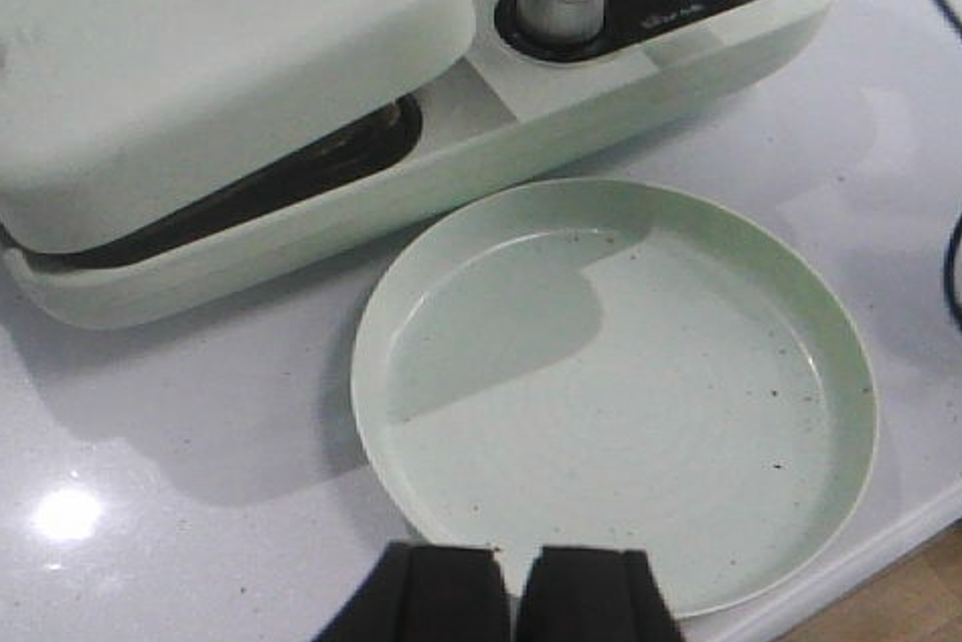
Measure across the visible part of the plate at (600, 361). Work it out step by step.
Real size ≈ 18.3 cm
Edges: (353, 357), (875, 428)
Apparent size = √((875 - 353)² + (428 - 357)²) = 527 px
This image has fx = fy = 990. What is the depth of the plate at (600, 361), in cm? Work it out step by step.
Distance = focal length × real size / apparent size = 990 × 18.3 / 527 = 34.4 cm
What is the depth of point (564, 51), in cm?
37.7
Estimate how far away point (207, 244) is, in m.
0.32
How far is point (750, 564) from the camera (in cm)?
32.8
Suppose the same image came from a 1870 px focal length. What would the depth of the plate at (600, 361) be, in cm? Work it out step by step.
Distance = focal length × real size / apparent size = 1870 × 18.3 / 527 = 64.9 cm
